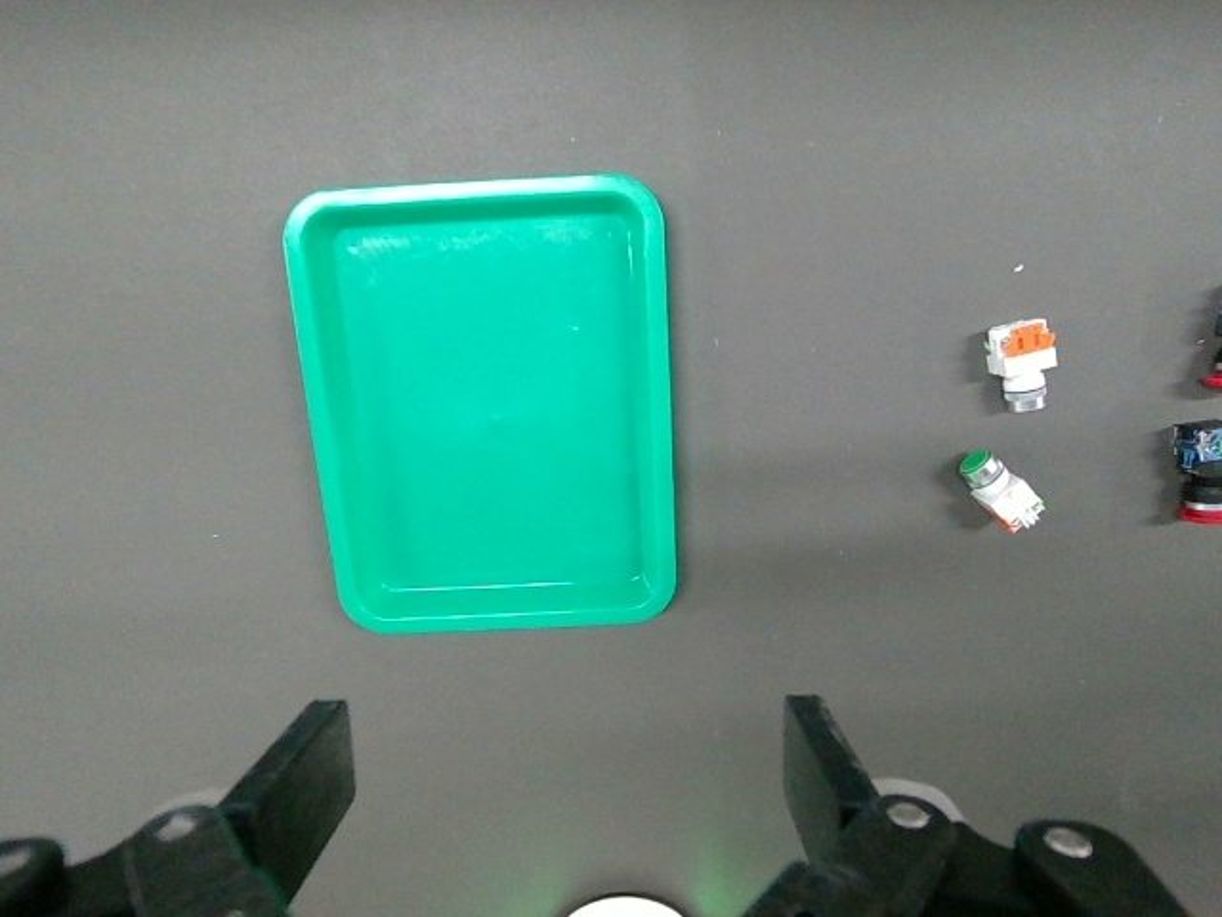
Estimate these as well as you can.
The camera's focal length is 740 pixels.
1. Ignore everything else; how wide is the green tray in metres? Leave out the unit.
0.261
